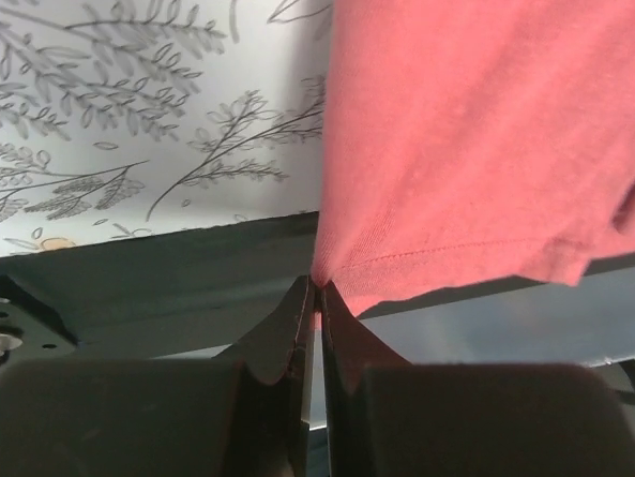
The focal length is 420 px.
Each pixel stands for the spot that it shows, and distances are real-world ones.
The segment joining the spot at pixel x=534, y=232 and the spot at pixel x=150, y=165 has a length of 15.3 cm.
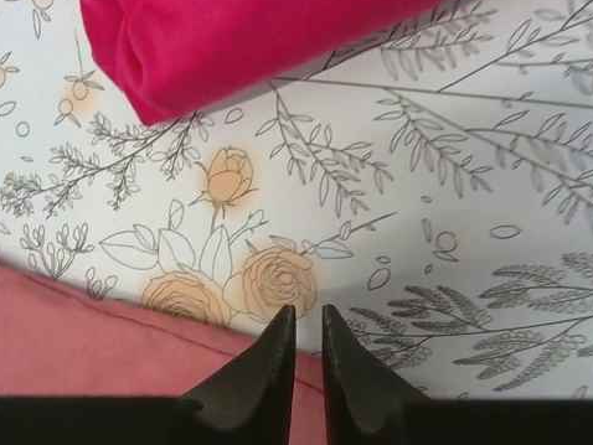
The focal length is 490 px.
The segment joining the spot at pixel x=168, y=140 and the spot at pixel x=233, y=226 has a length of 3.8 cm.
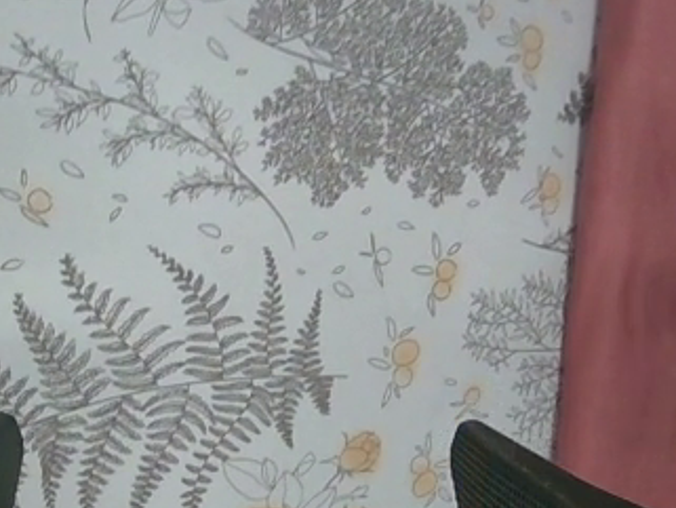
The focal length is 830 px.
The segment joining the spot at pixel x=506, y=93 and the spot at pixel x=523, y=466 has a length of 24.6 cm.
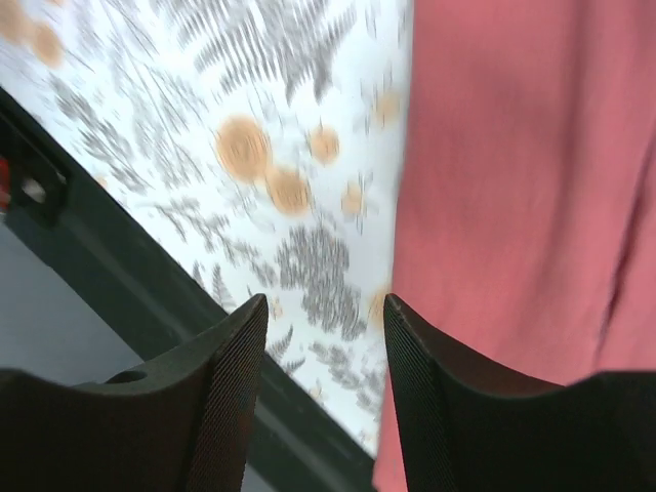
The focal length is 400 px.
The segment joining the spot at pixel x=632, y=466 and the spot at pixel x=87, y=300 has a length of 43.6 cm.
